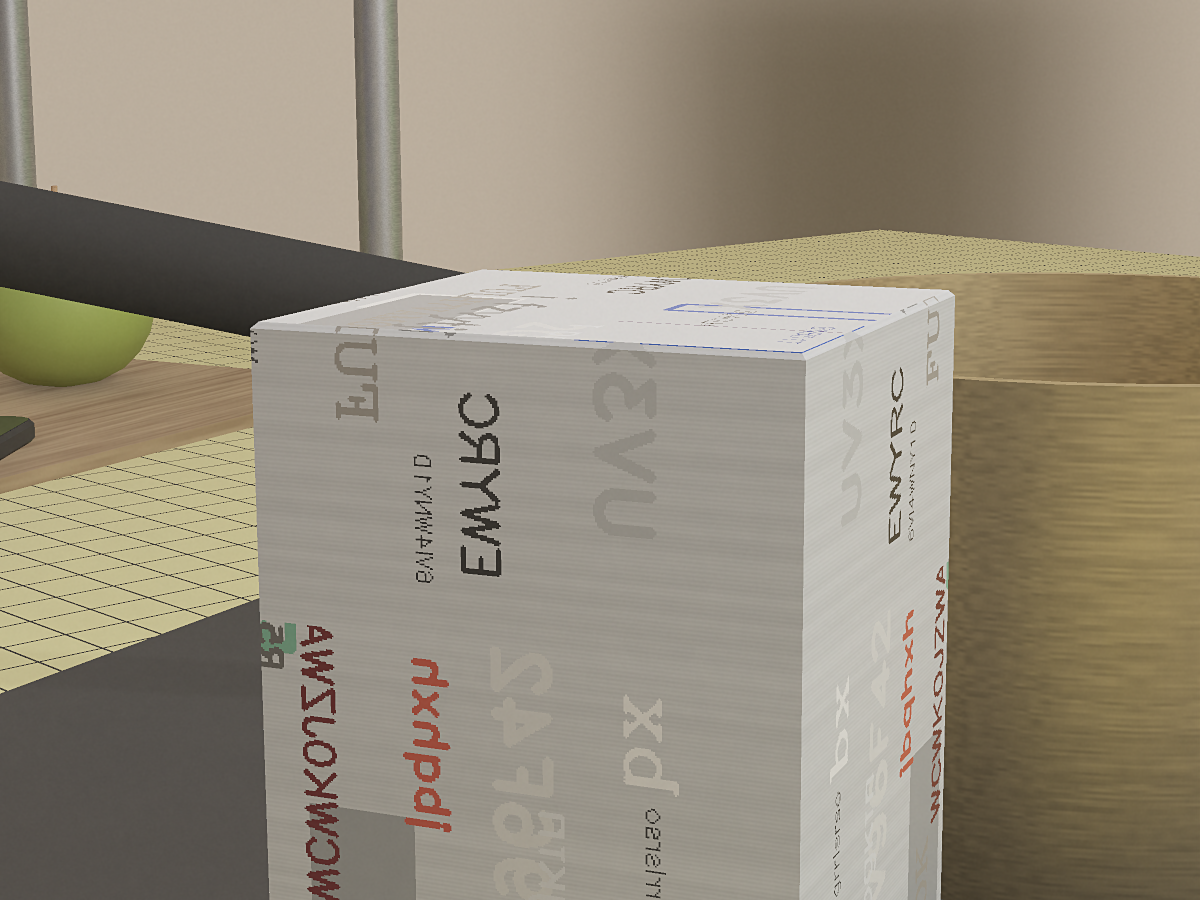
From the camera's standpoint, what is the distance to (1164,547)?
389 millimetres

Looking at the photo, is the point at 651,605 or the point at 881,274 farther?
the point at 881,274

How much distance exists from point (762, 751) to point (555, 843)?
3.1 cm

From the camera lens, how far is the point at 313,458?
0.951 feet

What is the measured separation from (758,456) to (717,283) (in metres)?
0.07

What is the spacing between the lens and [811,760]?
27.4cm

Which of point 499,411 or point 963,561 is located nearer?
point 499,411

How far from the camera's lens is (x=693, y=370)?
0.876ft

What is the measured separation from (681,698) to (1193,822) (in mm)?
159

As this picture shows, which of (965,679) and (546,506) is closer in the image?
(546,506)

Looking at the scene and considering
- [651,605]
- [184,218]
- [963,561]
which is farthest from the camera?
[184,218]

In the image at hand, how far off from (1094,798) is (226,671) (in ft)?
0.78

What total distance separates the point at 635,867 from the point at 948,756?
13.8 centimetres

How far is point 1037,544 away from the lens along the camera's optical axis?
393mm

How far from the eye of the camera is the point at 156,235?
0.48m

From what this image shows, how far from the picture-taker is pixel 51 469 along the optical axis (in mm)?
789

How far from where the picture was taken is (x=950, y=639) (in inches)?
15.87

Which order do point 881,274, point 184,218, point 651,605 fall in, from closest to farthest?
point 651,605 → point 184,218 → point 881,274

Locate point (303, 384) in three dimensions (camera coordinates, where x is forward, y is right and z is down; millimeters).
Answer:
(289, -37, -8)

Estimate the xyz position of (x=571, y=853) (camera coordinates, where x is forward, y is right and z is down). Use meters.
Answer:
(0.285, -0.004, 0.050)

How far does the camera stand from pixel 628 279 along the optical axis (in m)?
0.33

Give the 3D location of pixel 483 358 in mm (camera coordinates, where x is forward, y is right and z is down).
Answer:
(278, -14, -11)
